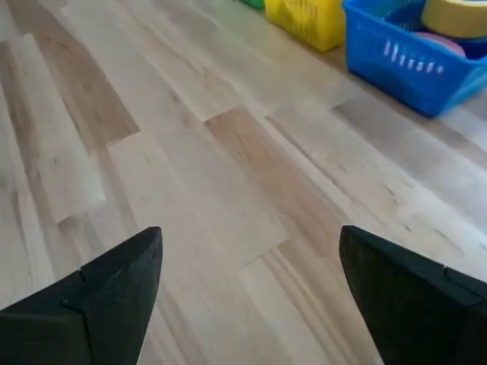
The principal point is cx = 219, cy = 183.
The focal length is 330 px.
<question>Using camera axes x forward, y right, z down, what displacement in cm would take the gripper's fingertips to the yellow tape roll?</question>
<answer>(15.0, 17.4, -15.0)</answer>
